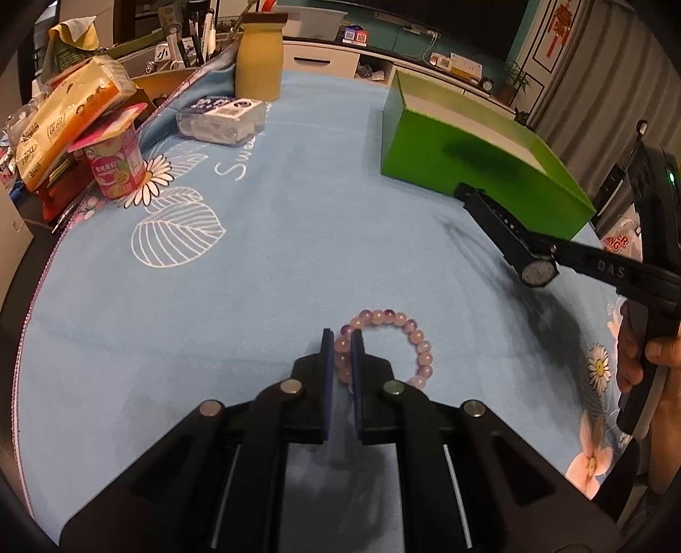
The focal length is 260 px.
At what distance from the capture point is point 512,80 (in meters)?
1.485

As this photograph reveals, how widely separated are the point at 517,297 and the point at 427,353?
0.370 feet

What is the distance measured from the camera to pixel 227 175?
0.643 ft

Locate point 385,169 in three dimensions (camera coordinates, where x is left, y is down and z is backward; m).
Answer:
(-0.043, -0.094, -0.231)

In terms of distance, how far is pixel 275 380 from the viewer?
0.118 meters

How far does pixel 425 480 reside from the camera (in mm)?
42

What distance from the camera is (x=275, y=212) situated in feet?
0.597

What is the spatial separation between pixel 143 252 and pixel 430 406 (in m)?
0.184

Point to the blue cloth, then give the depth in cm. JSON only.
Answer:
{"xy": [256, 263], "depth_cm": 15.4}

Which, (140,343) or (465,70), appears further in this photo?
(465,70)

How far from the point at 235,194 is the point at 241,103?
125mm

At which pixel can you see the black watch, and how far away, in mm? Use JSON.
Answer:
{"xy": [539, 272], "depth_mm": 156}

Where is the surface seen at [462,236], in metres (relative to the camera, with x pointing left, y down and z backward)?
(-0.107, -0.029, -0.211)

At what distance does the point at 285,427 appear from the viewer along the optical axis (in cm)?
6.4

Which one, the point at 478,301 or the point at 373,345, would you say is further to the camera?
the point at 478,301

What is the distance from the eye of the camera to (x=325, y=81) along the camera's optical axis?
390 mm

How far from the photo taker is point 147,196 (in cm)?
16.6

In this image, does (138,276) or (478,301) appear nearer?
(138,276)

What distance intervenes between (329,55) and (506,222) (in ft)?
5.673

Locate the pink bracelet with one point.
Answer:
[385,346]
